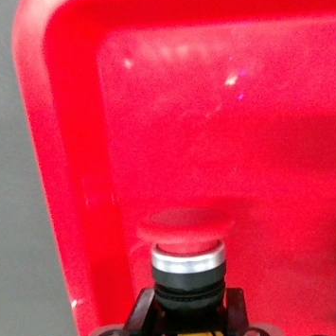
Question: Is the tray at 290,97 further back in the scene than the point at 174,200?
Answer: No

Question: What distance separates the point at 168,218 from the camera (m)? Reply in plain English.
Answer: From the lens, the point at 168,218 is about 0.147 metres away.

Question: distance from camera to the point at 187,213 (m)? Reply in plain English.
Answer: Along the camera's viewing axis, the point at 187,213 is 0.151 metres out.

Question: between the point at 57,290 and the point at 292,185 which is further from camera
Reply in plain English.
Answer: Between the point at 57,290 and the point at 292,185, the more distant from the lens is the point at 57,290.

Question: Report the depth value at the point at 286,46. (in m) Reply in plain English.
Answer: Seen from the camera, the point at 286,46 lies at a depth of 0.163 metres.

